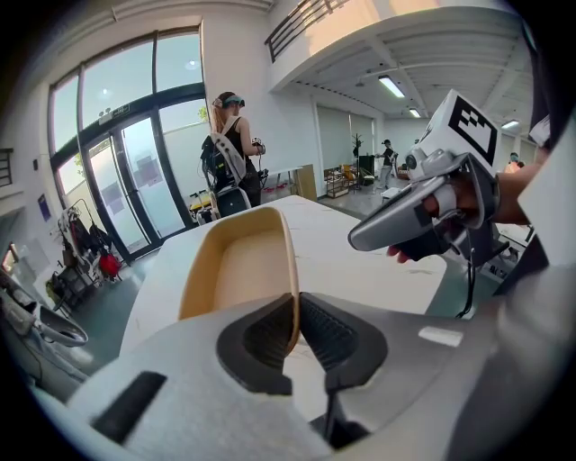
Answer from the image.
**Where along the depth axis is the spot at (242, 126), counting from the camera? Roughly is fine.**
82cm

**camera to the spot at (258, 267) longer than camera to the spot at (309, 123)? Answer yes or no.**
no

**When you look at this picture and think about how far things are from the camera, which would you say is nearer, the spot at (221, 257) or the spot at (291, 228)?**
the spot at (221, 257)

